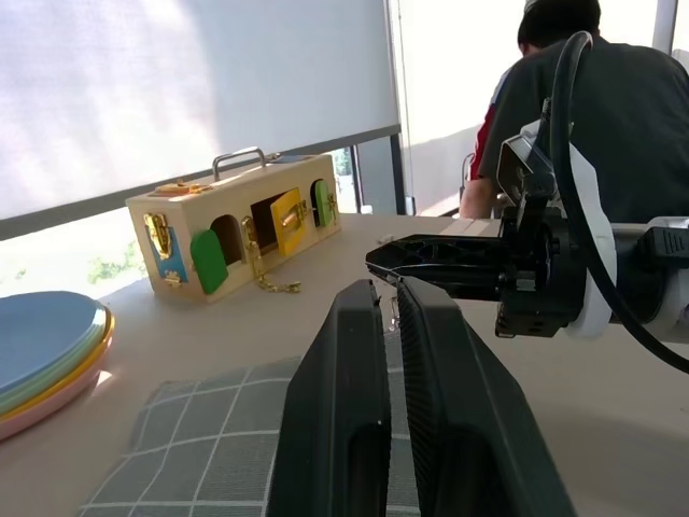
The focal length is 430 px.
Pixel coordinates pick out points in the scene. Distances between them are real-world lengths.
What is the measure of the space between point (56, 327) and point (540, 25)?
3.768 ft

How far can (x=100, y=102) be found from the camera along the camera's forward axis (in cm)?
72.3

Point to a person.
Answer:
(615,120)

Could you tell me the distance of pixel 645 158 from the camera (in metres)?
0.844

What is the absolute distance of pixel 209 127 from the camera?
88.9 centimetres

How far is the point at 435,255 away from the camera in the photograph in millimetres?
218

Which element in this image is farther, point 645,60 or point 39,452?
point 645,60

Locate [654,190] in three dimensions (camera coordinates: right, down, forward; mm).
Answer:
(628, -146, 848)

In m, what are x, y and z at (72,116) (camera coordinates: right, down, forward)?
(-0.449, -0.241, 0.694)

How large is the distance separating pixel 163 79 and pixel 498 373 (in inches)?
35.44

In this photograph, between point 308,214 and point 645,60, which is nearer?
point 308,214

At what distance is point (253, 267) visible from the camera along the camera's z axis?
57.0 cm

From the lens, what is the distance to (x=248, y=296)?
52.1cm

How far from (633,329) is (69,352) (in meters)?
0.401

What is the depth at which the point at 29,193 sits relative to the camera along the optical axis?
0.664 m

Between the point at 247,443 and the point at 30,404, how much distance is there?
0.638ft

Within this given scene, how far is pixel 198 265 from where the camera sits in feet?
1.637

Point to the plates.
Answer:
[42,344]
